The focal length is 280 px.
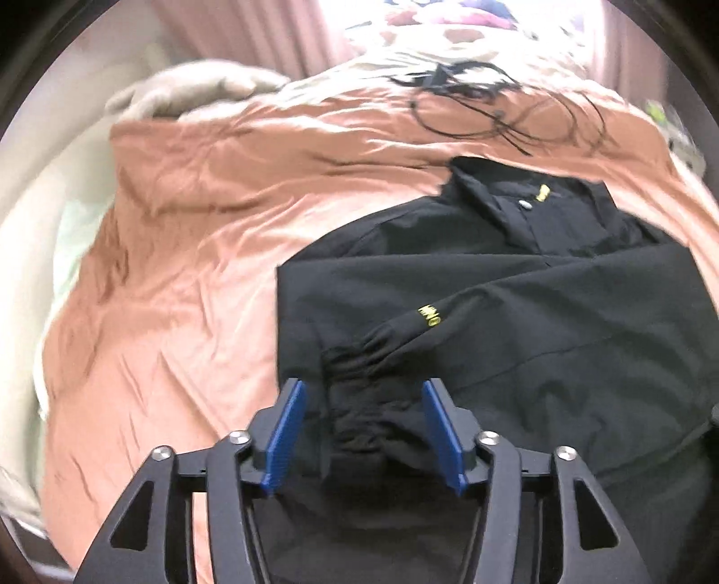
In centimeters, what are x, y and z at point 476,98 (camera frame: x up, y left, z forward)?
(36.5, -19.5, 33.4)

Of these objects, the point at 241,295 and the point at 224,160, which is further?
the point at 224,160

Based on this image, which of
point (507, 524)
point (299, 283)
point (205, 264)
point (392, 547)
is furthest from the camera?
point (205, 264)

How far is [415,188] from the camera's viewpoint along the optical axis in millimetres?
330

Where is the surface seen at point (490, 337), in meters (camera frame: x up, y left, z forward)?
(-0.019, -0.098, 0.193)

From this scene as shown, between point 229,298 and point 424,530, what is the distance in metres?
0.303

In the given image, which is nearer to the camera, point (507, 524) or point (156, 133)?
point (507, 524)

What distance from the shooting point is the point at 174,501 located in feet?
0.154

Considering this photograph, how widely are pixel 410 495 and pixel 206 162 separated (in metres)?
0.571

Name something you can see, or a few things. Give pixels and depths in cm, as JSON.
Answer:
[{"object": "orange bedspread", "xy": [188, 279], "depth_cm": 34.0}, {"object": "black jacket", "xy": [516, 314], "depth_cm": 19.7}]

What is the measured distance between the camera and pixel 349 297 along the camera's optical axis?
0.790 ft

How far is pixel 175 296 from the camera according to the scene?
0.329m

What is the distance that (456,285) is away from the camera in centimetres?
22.7

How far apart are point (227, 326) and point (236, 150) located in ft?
1.071

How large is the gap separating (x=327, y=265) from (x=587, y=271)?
0.849 feet

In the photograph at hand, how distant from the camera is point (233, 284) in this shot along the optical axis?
312 millimetres

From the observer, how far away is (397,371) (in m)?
0.195

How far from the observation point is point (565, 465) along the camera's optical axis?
0.055m
